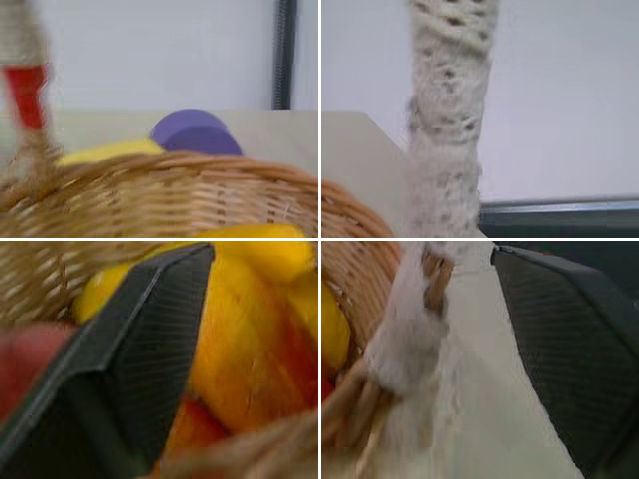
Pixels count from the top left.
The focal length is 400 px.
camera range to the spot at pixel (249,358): 16cm.
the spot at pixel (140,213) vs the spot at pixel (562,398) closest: The spot at pixel (562,398).
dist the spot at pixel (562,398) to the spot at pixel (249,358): 12cm.
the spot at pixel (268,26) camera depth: 76cm.
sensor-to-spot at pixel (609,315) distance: 6cm.
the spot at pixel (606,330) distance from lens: 6cm.
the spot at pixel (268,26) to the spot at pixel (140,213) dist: 66cm.
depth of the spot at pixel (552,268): 8cm.
